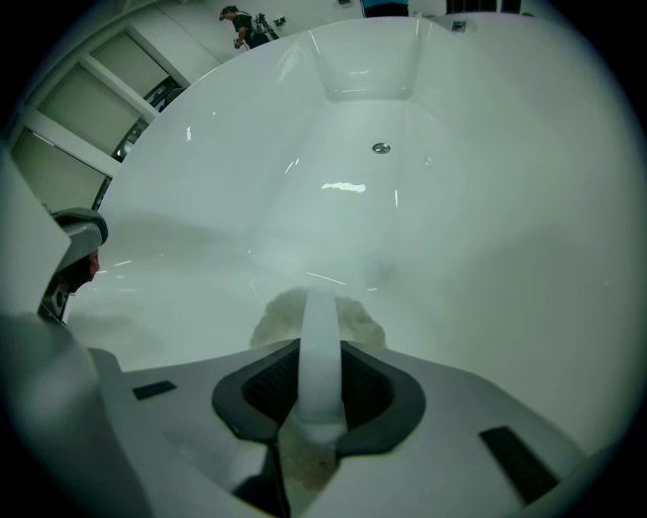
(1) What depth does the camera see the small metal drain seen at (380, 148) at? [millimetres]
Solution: 455 millimetres
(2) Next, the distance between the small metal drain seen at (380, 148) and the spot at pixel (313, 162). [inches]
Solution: 10.0 inches
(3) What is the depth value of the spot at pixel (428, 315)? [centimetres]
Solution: 30.8 centimetres
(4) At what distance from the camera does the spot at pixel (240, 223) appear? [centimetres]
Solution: 46.0 centimetres
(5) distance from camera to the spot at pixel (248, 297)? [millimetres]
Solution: 426 millimetres
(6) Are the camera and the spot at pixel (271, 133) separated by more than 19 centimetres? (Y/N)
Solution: Y
